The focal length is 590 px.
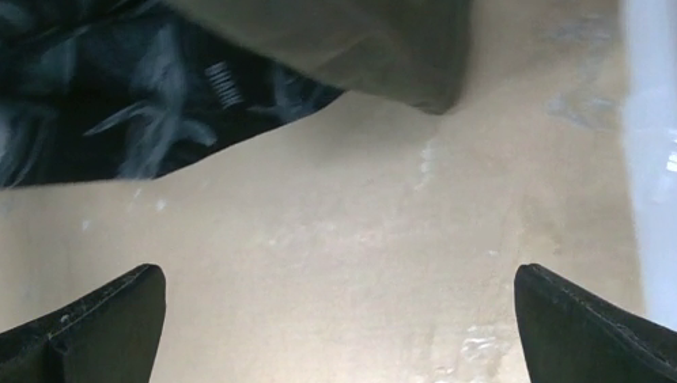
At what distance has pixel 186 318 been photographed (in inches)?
15.58

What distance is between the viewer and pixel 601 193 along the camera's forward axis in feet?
0.96

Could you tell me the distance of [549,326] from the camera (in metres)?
0.12

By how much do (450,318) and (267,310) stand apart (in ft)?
0.39

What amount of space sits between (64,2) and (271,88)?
104 millimetres

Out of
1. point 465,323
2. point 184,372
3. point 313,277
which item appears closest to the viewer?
point 465,323

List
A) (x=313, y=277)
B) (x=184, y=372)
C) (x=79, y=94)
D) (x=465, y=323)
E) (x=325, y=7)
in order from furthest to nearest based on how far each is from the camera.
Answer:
(x=184, y=372) > (x=313, y=277) > (x=465, y=323) > (x=79, y=94) > (x=325, y=7)

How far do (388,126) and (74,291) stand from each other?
0.27m

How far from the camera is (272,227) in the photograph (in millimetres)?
369

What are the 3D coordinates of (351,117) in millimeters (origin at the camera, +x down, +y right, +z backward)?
(-43, 8, -346)

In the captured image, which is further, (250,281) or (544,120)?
(250,281)

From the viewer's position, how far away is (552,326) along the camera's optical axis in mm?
121

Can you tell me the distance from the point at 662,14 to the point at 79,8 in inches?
8.07

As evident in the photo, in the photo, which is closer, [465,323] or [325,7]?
[325,7]

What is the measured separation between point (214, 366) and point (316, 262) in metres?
0.10

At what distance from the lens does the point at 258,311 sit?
1.223ft

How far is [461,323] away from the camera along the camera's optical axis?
12.63 inches

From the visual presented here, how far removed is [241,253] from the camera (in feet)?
1.24

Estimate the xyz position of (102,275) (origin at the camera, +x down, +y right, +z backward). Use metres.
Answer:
(0.061, -0.171, -0.426)

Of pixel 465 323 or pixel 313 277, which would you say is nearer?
pixel 465 323

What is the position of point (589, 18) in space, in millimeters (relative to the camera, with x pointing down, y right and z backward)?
(-86, 125, -294)

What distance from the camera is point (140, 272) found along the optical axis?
0.14 metres

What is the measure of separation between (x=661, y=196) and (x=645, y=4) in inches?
2.44
